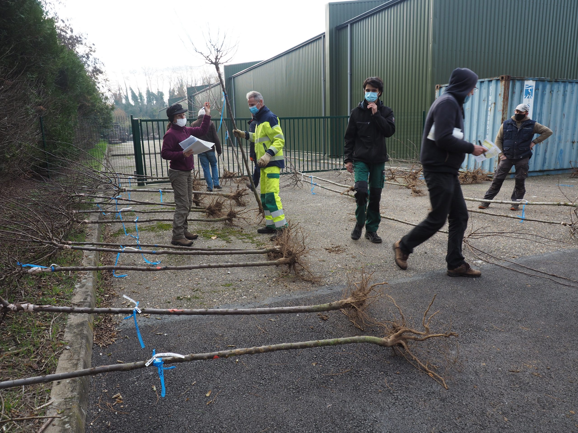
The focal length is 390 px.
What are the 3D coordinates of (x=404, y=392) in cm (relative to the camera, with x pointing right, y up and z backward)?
(72, -109, -244)

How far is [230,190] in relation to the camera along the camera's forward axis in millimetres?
9750

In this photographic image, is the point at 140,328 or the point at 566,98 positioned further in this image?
the point at 566,98

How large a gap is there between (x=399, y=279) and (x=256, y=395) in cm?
229

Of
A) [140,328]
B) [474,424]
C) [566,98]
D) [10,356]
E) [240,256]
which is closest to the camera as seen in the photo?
[474,424]

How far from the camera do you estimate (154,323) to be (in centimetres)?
339

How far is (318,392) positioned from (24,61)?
41.6ft

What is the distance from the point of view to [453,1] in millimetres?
12695

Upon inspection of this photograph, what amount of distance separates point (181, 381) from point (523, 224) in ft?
19.2

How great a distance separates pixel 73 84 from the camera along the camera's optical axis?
1680 centimetres

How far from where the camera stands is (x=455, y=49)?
13.1 m

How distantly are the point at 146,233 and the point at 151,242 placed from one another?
0.63 m

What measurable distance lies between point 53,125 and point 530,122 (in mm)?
12151

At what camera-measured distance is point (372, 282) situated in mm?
4148

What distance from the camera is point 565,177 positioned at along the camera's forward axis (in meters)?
11.7

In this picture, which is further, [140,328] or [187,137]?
[187,137]

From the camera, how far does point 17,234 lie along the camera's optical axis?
3.93 m

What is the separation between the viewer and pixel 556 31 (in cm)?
1520

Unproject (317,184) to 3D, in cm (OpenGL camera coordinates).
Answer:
(74, 84, -1034)

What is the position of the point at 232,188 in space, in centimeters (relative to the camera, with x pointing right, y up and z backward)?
(-151, 74, -1055)

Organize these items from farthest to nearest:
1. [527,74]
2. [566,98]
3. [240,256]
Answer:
1. [527,74]
2. [566,98]
3. [240,256]

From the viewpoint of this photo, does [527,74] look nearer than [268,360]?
No

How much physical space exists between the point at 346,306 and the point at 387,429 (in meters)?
1.06
